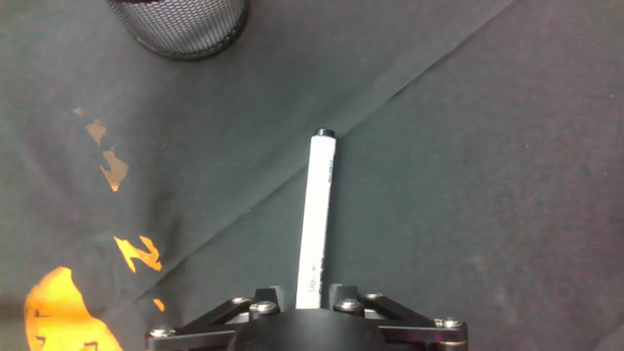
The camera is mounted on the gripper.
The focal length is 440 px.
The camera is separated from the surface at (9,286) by 26 cm.
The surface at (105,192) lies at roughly 27 cm from the camera.
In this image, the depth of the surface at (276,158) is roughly 28 cm.
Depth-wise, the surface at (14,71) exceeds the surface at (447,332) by 15 cm.
